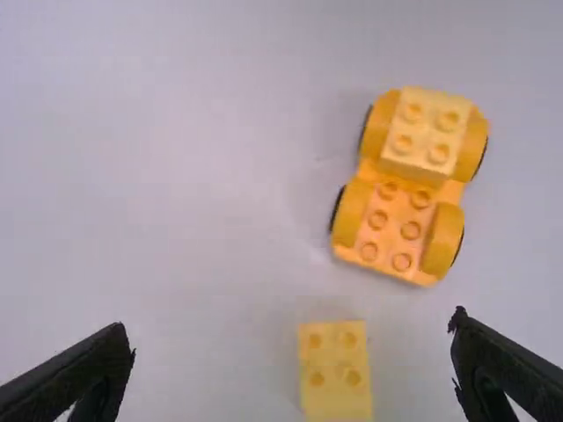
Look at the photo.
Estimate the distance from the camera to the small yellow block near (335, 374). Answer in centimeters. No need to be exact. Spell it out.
fifteen centimetres
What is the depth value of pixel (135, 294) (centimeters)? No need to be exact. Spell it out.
twenty centimetres
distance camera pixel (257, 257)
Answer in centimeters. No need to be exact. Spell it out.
nineteen centimetres
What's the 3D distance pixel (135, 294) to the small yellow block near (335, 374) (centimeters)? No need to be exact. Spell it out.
twelve centimetres
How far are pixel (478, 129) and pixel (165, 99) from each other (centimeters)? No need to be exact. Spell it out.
nineteen centimetres
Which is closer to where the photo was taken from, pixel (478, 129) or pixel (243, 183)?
pixel (478, 129)
